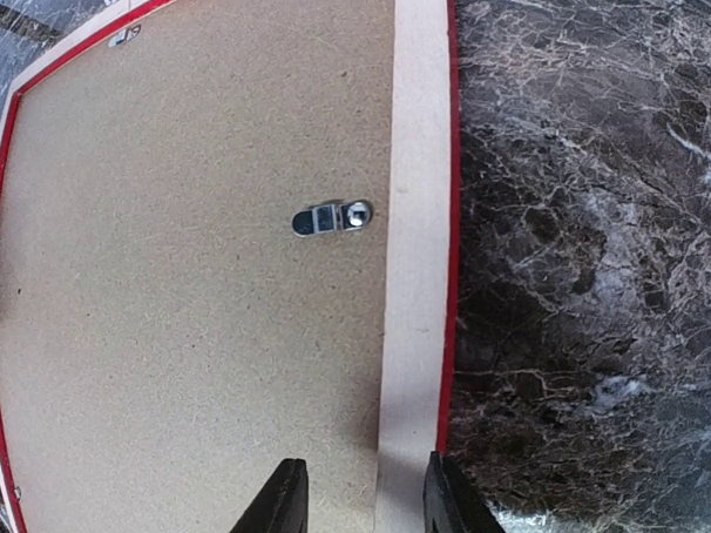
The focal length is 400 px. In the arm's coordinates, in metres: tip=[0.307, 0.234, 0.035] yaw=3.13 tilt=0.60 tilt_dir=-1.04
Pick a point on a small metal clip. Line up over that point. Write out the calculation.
Small metal clip: at (332, 217)
Spot straight below the gripper: (380, 459)
Gap right in the image ≈ -0.017 m
Gap up in the image ≈ 0.070 m
Image right, in the arm's axes = (cos(yaw), sin(yaw)) = (cos(3.13), sin(3.13)) = (-1.000, 0.012)
Image up, in the arm's axes = (-sin(yaw), cos(yaw)) = (-0.012, -1.000)
Move = gap right × image right + gap up × image up = -0.017 × (-1.000, 0.012) + 0.070 × (-0.012, -1.000) = (0.016, -0.070) m
Goal = tip + move = (0.307, 0.234) + (0.016, -0.070) = (0.323, 0.164) m
Distance to move = √(0.016² + (-0.070)²) = 0.072 m
Already lined up (within 0.02 m)? 0.072 ≥ 0.02, so no
